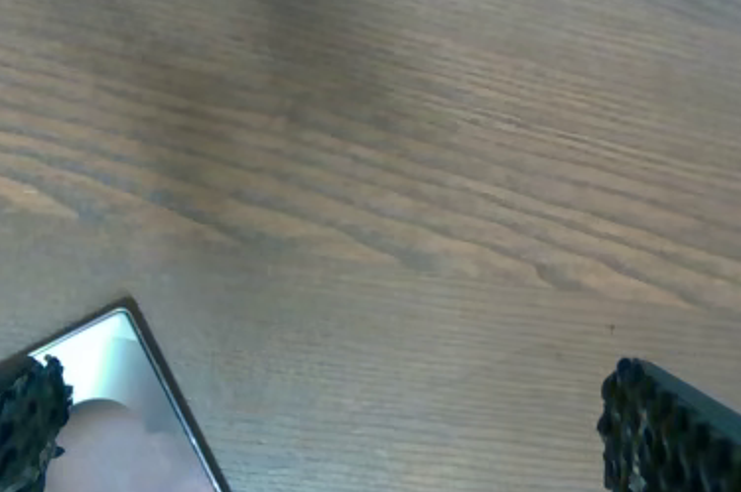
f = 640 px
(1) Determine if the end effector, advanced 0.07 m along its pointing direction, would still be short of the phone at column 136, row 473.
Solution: yes
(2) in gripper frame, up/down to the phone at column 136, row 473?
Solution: down by 0.175 m
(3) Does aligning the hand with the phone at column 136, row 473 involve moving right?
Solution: no
